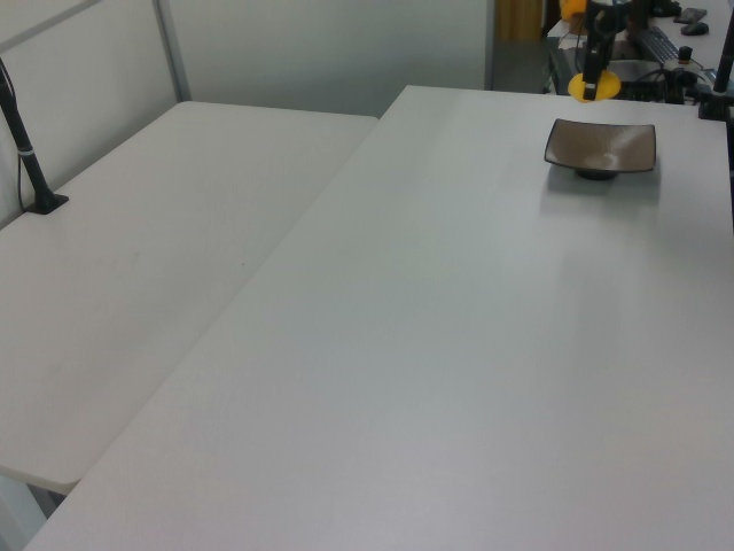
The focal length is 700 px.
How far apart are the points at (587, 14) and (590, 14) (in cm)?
0.6
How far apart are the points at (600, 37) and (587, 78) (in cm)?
7.2
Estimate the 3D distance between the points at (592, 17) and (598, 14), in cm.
1.3
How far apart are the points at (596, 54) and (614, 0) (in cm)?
8.9
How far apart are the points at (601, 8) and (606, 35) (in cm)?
4.5
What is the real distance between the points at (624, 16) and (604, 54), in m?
0.070
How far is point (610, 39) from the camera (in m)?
1.263
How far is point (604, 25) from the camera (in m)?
1.209
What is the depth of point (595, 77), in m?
1.244
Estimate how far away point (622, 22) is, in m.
1.209
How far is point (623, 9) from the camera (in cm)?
119.4
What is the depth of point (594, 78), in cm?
124.6
